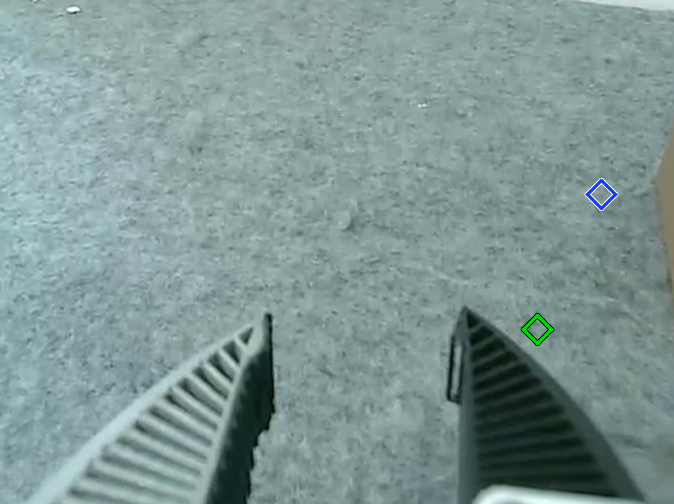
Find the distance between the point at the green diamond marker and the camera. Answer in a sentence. It's 264 millimeters away.
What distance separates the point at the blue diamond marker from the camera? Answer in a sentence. It's roughly 306 millimeters from the lens.
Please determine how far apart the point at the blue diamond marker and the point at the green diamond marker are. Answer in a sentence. My estimate is 86 millimeters.
